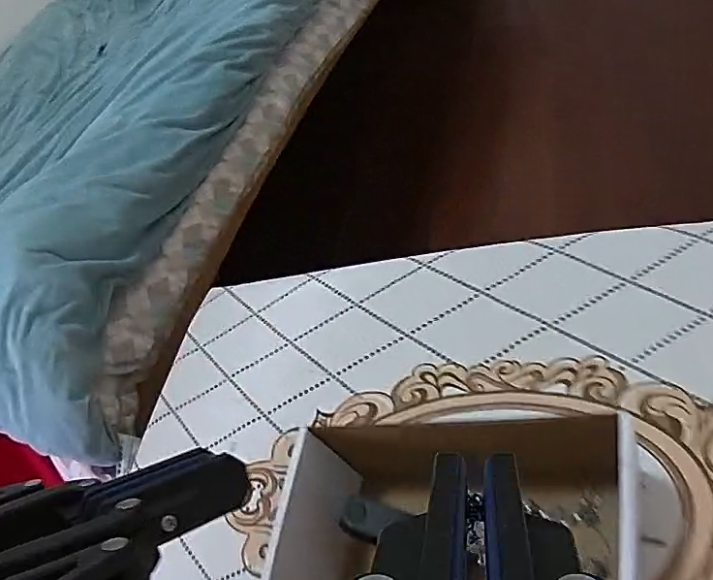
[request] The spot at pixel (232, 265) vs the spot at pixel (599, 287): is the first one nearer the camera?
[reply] nope
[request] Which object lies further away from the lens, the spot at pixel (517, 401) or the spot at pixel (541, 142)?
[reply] spot at pixel (541, 142)
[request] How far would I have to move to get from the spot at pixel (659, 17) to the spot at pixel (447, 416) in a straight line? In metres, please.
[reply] 1.540
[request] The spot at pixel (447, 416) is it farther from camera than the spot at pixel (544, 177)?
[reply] nope
